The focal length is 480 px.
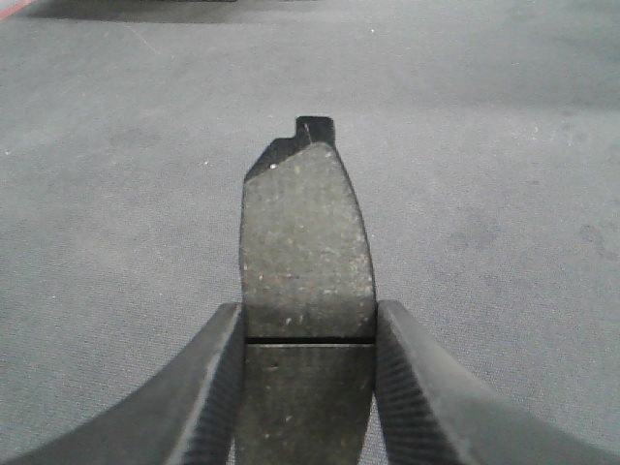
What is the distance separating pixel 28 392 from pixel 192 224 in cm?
20.0

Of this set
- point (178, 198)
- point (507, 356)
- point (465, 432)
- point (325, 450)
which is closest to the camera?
point (465, 432)

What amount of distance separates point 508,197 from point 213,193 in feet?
1.007

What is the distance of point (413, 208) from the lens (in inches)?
19.02

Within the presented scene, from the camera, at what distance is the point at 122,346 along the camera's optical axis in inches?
15.45

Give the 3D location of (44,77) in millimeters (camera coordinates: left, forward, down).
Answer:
(429, 782, -225)

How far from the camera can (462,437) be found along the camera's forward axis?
67mm

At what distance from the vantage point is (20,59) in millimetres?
847

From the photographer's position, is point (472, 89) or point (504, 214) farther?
point (472, 89)

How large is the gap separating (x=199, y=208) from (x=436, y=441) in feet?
1.514

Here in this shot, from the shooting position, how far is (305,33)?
82.5 cm

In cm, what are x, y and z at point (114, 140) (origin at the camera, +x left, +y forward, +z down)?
(25.1, 62.2, -9.8)

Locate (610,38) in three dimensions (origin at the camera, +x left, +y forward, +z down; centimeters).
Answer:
(-45.0, 72.1, -26.7)

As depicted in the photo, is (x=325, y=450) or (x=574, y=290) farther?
(x=574, y=290)

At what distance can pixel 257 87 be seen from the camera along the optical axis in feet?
2.286

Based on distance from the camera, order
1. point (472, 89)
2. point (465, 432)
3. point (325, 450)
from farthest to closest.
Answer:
point (472, 89), point (325, 450), point (465, 432)

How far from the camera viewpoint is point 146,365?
0.378 metres

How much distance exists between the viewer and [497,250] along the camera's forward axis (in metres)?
0.433

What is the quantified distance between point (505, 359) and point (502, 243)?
120 millimetres

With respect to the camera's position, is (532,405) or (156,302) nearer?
(532,405)

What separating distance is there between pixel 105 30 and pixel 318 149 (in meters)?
0.943

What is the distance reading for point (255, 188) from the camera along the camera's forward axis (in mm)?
117

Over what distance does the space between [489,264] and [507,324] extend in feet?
0.201
